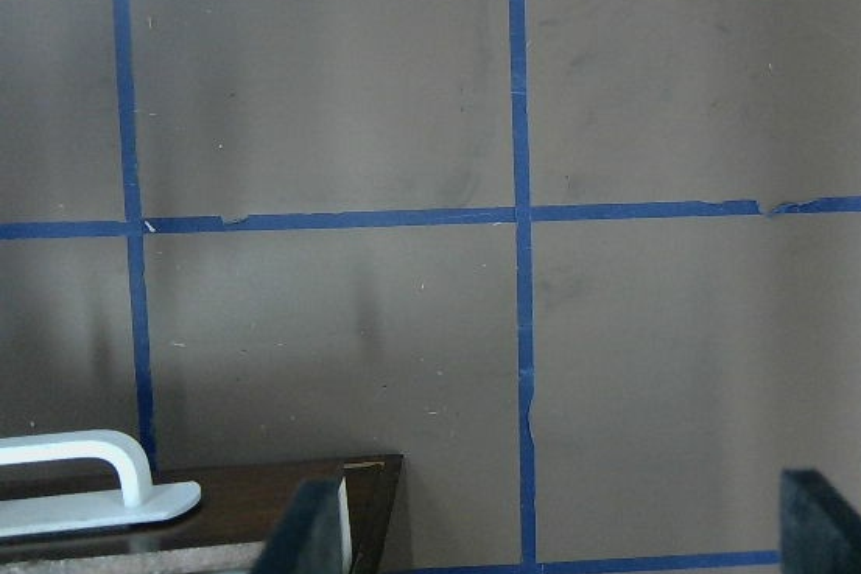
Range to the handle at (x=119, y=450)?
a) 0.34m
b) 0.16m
a
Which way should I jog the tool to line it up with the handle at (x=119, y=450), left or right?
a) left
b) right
a
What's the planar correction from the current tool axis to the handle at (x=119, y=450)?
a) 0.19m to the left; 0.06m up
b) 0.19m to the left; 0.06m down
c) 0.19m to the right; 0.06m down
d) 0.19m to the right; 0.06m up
b
